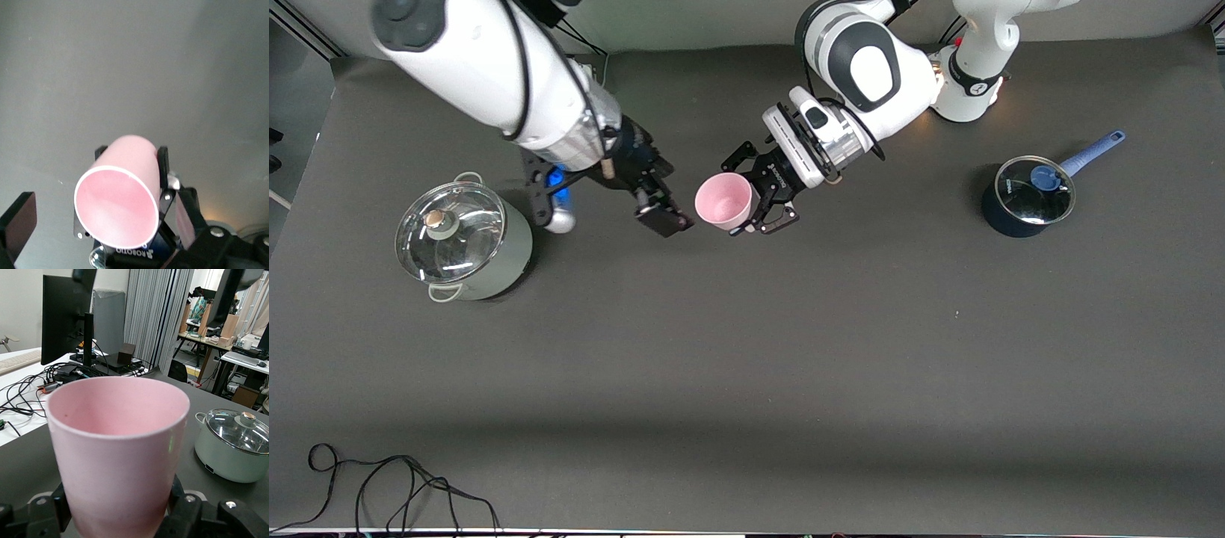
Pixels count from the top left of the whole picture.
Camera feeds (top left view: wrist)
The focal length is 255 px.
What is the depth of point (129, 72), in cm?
59.5
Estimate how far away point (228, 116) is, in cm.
63.4
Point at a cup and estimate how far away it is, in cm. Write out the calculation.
Position in the image: (119, 206)
Endpoints: (74, 192), (160, 192)
Apparent size = 160 − 74 = 86 px
Actual size ≈ 7.1 cm
Distance from the camera = focal length × actual size / apparent size = 255 × 7.1 / 86 = 21.1 cm
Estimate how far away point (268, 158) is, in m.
0.68
